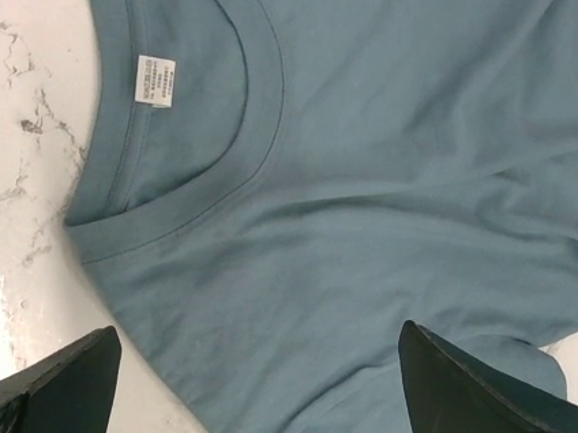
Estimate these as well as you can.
Q1. The gripper needs to line up with the blue-grey cloth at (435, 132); what side-to-side move does that take?
1) right: 0.121 m
2) left: 0.121 m
A1. 1)

Q2. how far forward along the tool axis is the blue-grey cloth relative to the finger tips
1) 0.435 m
2) 0.225 m
3) 1.635 m
4) 0.844 m
A2. 2)

